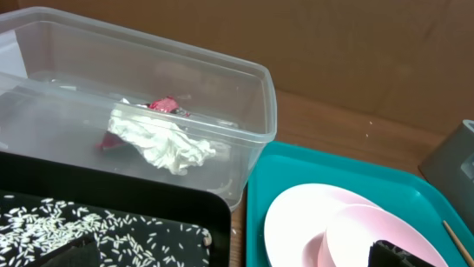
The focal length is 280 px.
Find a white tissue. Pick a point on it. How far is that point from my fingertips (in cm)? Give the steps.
Where the fingertips would meet: at (232, 251), depth ≈ 9.5 cm
White tissue: at (175, 152), depth ≈ 27.2 cm
Forward = object depth - fingertip depth = 27.2 - 9.5 = 17.7 cm
Right of the fingertips ≈ -5.6 cm
Down from the fingertips ≈ -3.3 cm
Straight-line distance = √(forward² + right² + down²) = √(17.7² + (-5.6)² + (-3.3)²) = 18.9 cm
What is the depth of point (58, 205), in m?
0.26
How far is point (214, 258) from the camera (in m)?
0.26
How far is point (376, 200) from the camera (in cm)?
39.0
